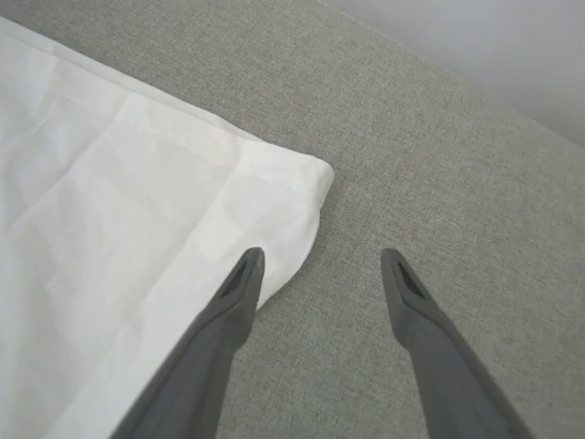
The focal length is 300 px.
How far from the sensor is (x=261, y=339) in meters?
0.157

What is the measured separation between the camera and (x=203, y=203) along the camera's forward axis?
0.167 m

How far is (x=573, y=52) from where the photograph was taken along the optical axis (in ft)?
0.682

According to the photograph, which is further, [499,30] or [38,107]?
[499,30]

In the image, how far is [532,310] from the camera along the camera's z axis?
0.165m

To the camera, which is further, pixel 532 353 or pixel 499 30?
pixel 499 30

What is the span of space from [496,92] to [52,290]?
38.7 cm

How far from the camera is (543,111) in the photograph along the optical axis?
0.892 feet

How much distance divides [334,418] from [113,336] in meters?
0.117

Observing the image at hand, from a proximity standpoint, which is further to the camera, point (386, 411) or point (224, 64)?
point (224, 64)

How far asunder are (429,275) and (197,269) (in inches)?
5.00

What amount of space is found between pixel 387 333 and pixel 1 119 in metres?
0.246

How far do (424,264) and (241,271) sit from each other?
0.116 metres

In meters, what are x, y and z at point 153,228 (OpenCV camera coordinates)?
(-0.073, 0.005, 0.164)

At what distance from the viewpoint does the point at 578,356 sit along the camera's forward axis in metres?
0.160

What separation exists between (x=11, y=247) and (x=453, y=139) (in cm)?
26.0

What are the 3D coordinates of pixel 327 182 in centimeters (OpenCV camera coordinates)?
(2.0, -2.2, 17.5)

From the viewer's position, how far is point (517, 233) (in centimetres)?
17.5

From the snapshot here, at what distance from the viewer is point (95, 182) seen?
169 mm

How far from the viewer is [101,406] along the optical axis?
144 mm

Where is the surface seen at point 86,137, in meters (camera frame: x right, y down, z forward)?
(-0.114, -0.045, 0.174)
